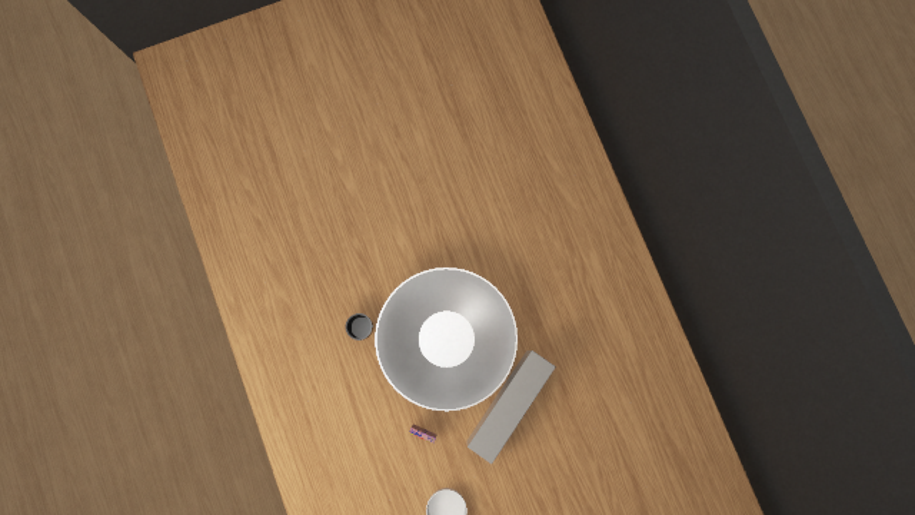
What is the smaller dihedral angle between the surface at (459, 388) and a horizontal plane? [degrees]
39°
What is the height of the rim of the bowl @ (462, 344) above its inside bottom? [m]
0.053 m
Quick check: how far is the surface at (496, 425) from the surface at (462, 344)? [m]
0.147 m
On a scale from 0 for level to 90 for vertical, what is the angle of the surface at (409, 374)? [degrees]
39°
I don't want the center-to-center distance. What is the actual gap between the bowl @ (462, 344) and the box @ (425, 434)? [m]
0.034 m
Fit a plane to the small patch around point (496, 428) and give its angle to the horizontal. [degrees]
0°
